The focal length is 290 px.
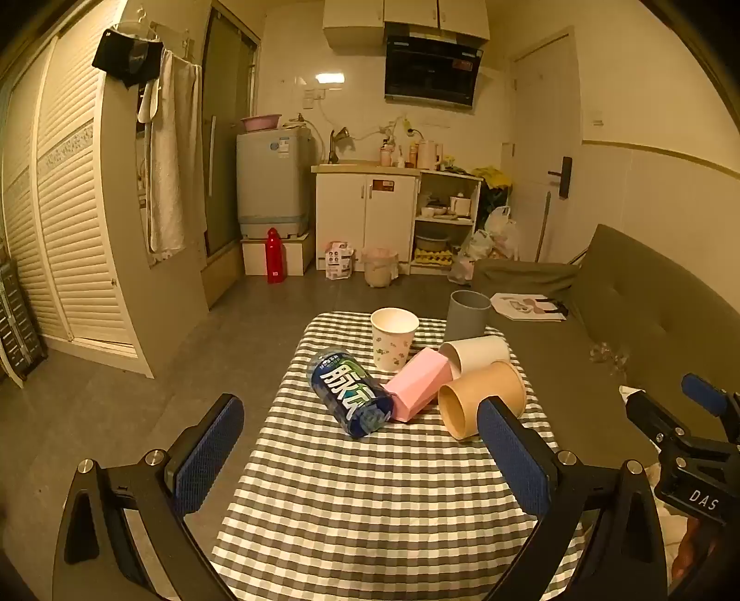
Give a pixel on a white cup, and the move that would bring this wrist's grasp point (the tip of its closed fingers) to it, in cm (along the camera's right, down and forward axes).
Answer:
(477, 354), offset (16.5, 1.8, 24.3)

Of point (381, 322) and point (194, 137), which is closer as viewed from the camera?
point (381, 322)

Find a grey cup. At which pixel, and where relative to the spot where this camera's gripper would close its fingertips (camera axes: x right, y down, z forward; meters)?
(467, 317), offset (0.171, -0.034, 0.295)

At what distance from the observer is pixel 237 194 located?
5.724 ft

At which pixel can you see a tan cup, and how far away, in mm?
[487,383], 301 mm

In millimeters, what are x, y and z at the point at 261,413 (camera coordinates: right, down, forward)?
(-355, 351, 950)

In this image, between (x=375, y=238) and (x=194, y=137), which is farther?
(x=375, y=238)

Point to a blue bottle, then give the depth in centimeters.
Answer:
(349, 395), 30.6 centimeters

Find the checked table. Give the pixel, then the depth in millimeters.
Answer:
[370,499], 252 millimeters

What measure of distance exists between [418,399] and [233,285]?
1.842 m

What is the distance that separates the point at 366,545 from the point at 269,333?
1.278m

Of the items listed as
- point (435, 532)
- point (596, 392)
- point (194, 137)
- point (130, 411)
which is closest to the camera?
point (435, 532)

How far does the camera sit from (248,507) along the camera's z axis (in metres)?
0.230

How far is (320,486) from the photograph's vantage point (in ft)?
0.865

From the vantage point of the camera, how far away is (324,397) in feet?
1.105

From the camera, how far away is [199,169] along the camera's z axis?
116.9 cm

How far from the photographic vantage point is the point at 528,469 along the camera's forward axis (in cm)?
6.5

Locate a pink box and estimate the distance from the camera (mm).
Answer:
(419, 391), 337 mm

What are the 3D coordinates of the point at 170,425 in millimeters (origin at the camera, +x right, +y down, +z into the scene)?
(-699, 401, 834)

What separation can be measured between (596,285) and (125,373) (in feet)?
7.140

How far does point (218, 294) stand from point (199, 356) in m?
0.626

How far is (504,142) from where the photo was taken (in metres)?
1.859

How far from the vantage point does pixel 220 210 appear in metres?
1.612
